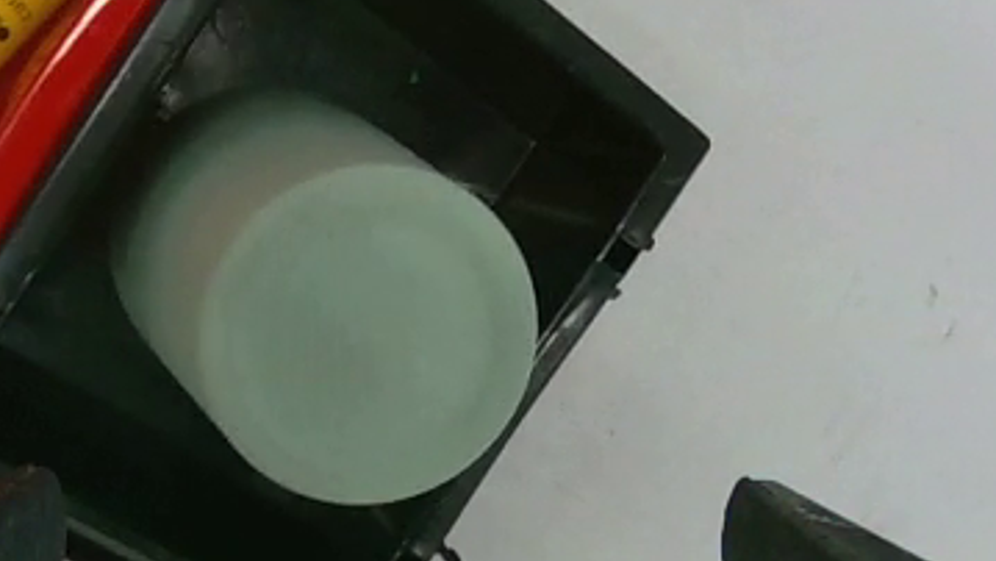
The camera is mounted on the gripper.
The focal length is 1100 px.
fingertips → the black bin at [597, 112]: 0.14 metres
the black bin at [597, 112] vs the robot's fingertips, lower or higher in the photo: higher
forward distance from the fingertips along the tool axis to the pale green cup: 0.04 metres
